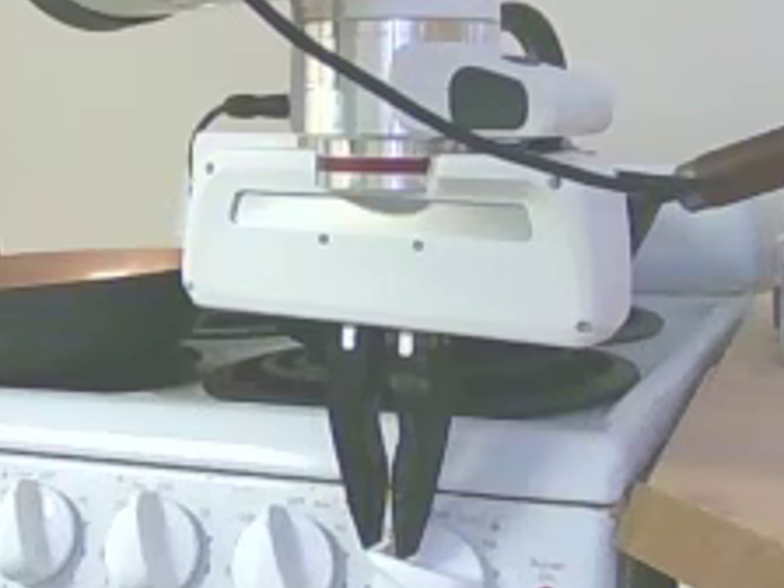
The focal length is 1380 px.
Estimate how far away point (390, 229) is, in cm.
56.4
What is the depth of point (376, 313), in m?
0.57
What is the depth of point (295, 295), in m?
0.59
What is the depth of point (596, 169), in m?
0.52
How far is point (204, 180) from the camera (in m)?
0.62
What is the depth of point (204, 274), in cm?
62.4
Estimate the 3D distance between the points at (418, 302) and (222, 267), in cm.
9.9
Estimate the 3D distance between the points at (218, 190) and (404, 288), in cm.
10.1
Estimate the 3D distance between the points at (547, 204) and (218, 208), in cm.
15.6
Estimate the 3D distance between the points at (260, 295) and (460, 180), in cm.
11.1
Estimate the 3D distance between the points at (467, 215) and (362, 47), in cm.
7.8
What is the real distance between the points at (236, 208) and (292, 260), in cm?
3.8
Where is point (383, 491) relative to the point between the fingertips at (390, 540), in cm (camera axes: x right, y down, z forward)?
-0.3, -2.1, -0.2
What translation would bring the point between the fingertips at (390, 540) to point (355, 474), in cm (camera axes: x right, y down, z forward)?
-1.6, -3.0, -0.5
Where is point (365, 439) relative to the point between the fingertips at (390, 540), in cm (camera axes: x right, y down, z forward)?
-1.2, -4.5, -1.0
